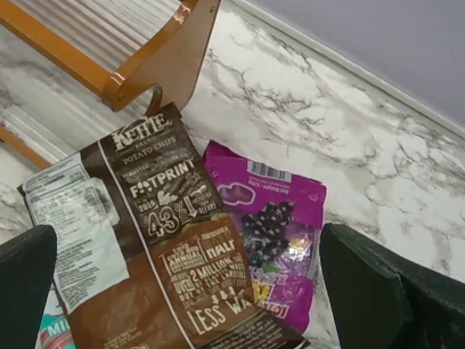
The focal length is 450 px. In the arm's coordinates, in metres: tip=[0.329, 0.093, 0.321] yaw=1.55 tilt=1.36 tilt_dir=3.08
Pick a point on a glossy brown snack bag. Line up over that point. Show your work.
Glossy brown snack bag: at (172, 334)
Spot straight below the gripper: (139, 331)
Offset right in the image ≈ 0.024 m
Offset up in the image ≈ -0.003 m
Image right, in the arm's axes = (cos(yaw), sin(yaw)) = (cos(1.55), sin(1.55)) = (0.021, 1.000)
Image up, in the arm's axes = (-sin(yaw), cos(yaw)) = (-1.000, 0.021)
Move = offset right * image right + offset up * image up = 0.024 * (0.021, 1.000) + (-0.003) * (-1.000, 0.021) = (0.004, 0.024) m
Goal = tip + move = (0.329, 0.093) + (0.004, 0.024) = (0.333, 0.117) m
Distance to move = sqrt(0.004^2 + 0.024^2) = 0.024 m
Lined up already (within 0.02 m)? 0.024 >= 0.02, so no
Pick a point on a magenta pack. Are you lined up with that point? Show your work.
Magenta pack: at (276, 205)
Spot straight below the gripper: (139, 331)
Offset right in the image ≈ 0.127 m
Offset up in the image ≈ 0.122 m
Image right, in the arm's axes = (cos(yaw), sin(yaw)) = (cos(1.55), sin(1.55)) = (0.021, 1.000)
Image up, in the arm's axes = (-sin(yaw), cos(yaw)) = (-1.000, 0.021)
Move = offset right * image right + offset up * image up = 0.127 * (0.021, 1.000) + 0.122 * (-1.000, 0.021) = (-0.119, 0.130) m
Goal = tip + move = (0.329, 0.093) + (-0.119, 0.130) = (0.210, 0.223) m
Distance to move = sqrt((-0.119)^2 + 0.130^2) = 0.176 m
Lined up (within 0.02 m)? 0.176 >= 0.02, so no
